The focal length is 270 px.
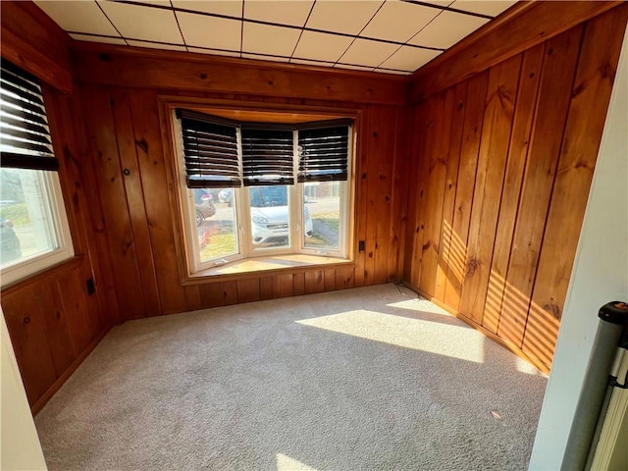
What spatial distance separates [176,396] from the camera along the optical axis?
1.52m

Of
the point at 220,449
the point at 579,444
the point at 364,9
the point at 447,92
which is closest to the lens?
the point at 579,444

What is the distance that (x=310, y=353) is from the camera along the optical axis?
1875mm

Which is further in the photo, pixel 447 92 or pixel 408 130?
pixel 408 130

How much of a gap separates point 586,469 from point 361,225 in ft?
7.24

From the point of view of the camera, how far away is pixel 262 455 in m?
1.20

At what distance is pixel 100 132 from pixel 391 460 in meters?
2.74

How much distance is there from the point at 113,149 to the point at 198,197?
71 centimetres

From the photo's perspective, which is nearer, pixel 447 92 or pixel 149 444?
pixel 149 444

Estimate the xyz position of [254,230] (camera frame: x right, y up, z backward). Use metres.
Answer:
(-0.64, 0.06, -2.89)

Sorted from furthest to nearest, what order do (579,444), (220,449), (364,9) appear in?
1. (364,9)
2. (220,449)
3. (579,444)

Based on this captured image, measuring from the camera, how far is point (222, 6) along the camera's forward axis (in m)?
1.49

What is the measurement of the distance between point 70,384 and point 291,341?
53.5 inches

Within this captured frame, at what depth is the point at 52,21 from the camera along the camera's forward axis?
1581 mm

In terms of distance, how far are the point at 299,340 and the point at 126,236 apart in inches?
64.3

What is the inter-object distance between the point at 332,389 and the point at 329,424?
230 mm

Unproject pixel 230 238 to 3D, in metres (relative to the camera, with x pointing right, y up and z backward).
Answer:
(-0.87, -0.04, -2.80)

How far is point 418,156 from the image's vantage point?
8.64ft

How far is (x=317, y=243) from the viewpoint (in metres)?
3.05

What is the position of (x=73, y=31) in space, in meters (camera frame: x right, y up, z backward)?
(-1.52, 1.29, -1.70)

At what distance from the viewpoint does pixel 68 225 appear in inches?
71.6

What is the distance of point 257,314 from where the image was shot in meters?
2.41

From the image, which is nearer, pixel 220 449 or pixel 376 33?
pixel 220 449
